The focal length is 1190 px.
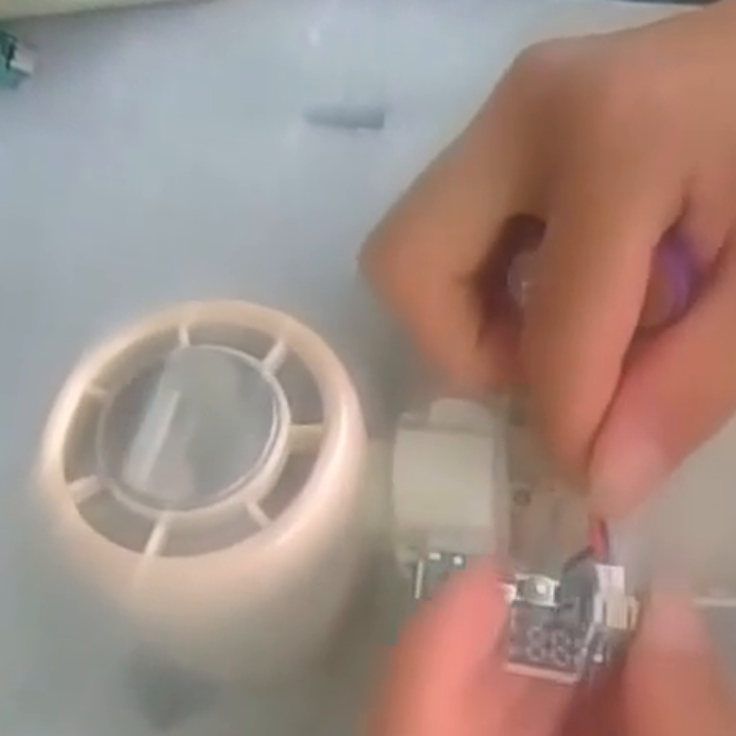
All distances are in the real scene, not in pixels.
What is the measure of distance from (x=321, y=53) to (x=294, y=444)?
0.483 ft

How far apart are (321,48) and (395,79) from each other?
2.3cm

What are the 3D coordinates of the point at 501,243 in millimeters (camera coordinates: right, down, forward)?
(24, -23, 215)

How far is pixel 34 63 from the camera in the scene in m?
0.33

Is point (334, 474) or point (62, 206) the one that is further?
point (62, 206)

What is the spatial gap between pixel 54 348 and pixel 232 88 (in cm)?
8.4

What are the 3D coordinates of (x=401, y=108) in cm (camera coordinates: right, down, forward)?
(0.9, -6.8, 30.7)

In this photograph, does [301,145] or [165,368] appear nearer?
[165,368]

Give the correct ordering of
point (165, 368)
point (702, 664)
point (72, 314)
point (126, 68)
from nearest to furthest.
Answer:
point (702, 664), point (165, 368), point (72, 314), point (126, 68)

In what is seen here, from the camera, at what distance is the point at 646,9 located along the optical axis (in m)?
0.32

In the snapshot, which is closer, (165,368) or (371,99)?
(165,368)

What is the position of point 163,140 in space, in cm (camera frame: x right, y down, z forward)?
(-5.2, -5.8, 30.5)

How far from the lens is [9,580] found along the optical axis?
25.6 centimetres

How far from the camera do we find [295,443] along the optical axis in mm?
206

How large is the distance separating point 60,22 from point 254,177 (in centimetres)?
7.5

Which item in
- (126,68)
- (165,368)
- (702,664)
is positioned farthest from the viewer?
(126,68)

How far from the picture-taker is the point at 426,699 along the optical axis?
171 mm

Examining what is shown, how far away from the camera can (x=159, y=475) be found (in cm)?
20.4

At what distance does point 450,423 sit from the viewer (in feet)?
0.74

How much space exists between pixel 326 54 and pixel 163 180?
5.7cm

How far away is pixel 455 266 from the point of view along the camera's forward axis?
213 millimetres

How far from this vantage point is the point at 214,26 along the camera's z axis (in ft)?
1.06

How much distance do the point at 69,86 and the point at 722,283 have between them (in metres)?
0.19
